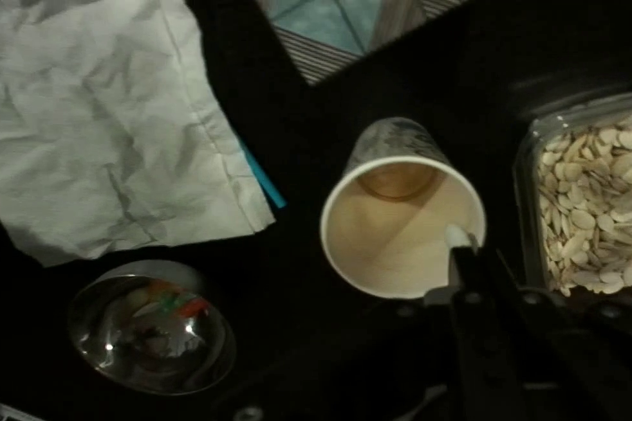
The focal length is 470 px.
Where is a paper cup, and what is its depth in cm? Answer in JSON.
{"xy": [400, 195], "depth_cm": 34.6}
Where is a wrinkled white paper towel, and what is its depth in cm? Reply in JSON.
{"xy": [112, 171], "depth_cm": 34.5}
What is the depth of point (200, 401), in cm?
48.1
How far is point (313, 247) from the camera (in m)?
0.389
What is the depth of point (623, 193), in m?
0.340
